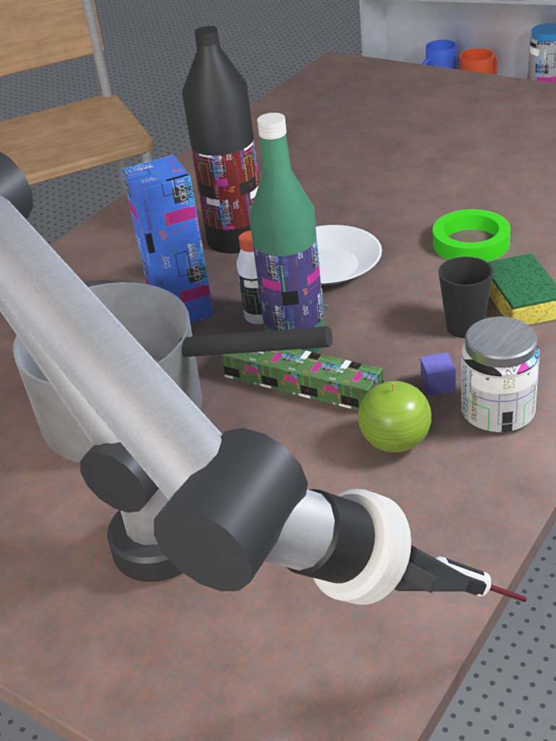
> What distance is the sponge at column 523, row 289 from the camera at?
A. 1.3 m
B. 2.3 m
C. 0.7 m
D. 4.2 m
A. 1.3 m
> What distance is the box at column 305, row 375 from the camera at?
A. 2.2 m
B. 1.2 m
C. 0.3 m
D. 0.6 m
B. 1.2 m
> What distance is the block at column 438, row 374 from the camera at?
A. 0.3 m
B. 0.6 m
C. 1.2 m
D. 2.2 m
C. 1.2 m
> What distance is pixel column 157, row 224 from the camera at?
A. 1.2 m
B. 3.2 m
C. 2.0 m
A. 1.2 m
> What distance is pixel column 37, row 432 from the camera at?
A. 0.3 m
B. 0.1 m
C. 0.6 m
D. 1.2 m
D. 1.2 m
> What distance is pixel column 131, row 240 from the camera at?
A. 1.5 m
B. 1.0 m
A. 1.5 m
